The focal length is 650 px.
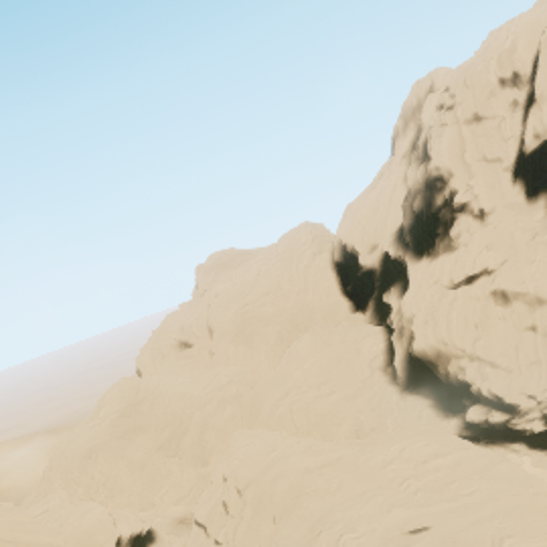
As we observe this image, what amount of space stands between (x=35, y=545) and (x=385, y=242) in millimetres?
64560

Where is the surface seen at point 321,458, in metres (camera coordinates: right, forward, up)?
(3.93, 53.95, -15.78)

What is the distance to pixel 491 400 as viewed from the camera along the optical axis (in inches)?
2757

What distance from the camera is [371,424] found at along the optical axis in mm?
79543

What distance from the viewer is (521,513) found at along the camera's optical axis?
160ft

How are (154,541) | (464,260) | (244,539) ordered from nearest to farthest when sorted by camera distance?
(244,539) < (154,541) < (464,260)

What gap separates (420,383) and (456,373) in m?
6.65

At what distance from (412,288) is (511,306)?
40.2 feet

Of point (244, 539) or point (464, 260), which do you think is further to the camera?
point (464, 260)

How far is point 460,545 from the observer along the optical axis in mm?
45351

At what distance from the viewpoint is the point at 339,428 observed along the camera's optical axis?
80302mm

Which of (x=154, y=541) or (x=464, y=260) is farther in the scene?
(x=464, y=260)

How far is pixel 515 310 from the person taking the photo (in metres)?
69.2

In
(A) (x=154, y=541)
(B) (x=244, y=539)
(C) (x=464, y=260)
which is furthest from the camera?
(C) (x=464, y=260)

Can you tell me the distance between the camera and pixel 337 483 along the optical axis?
2034 inches

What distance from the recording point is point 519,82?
7084 centimetres

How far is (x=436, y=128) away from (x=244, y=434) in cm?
3635

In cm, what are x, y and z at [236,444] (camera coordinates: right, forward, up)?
(-365, 6182, -1691)

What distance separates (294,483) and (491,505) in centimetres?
1442

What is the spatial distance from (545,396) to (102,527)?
147 feet

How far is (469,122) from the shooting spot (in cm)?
7155

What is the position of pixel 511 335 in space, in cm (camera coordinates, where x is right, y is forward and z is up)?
(2293, 6964, -705)
